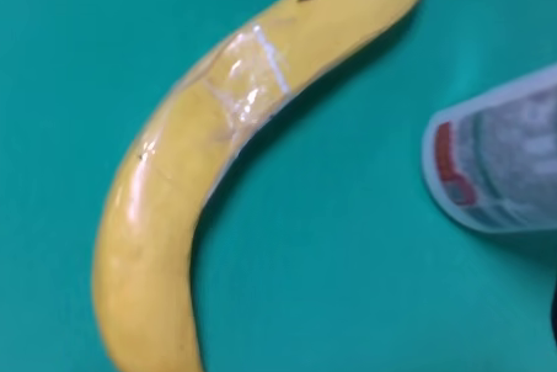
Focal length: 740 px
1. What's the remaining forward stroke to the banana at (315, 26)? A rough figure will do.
About 14cm.
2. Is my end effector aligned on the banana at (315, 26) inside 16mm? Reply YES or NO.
NO
